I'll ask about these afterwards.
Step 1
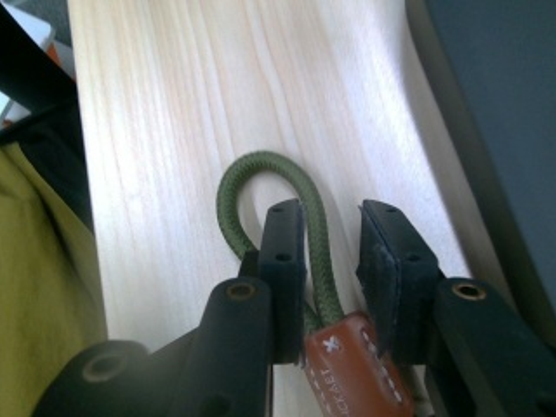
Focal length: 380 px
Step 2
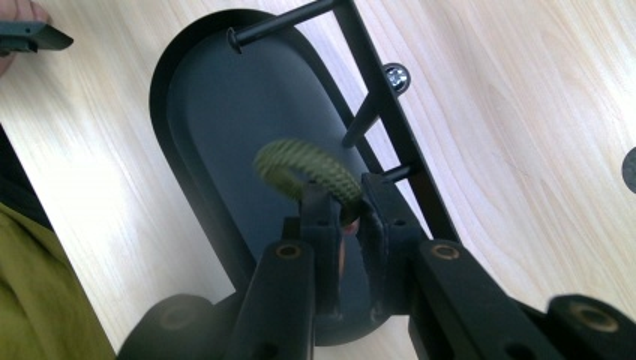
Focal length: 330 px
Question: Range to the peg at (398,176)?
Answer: ~9.4 cm

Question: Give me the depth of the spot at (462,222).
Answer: ~29.9 cm

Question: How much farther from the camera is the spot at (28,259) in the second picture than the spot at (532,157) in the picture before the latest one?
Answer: 22.9 cm

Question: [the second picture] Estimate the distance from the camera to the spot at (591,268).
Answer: ~30.0 cm

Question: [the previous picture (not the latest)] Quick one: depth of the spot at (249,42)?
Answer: ~15.0 cm

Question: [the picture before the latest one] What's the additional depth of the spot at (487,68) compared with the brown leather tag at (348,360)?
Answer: ~3.6 cm

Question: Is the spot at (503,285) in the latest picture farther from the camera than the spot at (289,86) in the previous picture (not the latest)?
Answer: yes

